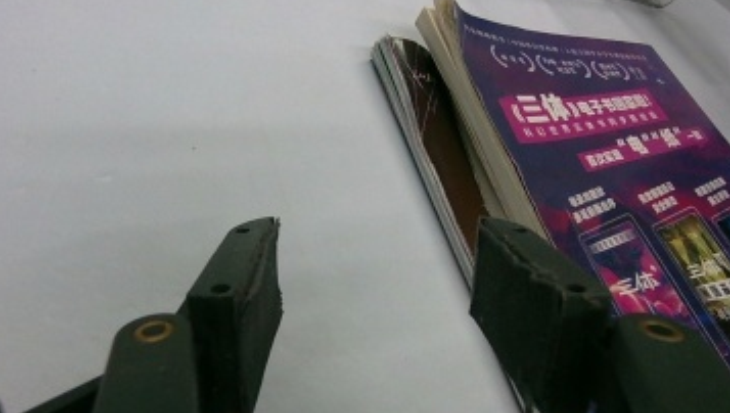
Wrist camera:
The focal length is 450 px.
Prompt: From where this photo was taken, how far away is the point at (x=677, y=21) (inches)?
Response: 16.5

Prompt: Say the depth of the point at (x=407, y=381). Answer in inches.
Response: 5.6

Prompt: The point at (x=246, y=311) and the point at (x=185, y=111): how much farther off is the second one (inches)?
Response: 3.7

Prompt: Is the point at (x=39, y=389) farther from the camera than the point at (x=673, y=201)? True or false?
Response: False.

